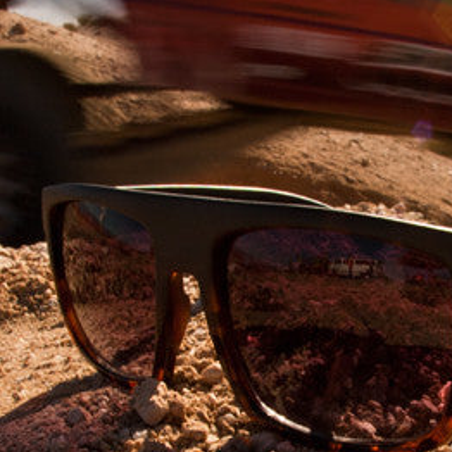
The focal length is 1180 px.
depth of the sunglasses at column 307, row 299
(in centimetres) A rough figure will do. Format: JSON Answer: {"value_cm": 28}
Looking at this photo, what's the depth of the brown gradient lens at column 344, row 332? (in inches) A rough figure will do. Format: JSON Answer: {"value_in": 11}
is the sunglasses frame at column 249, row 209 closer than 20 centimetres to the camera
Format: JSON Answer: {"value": false}
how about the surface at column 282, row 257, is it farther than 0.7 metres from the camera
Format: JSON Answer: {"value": false}
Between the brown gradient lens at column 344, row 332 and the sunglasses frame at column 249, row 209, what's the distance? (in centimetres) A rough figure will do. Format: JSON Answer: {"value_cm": 4}
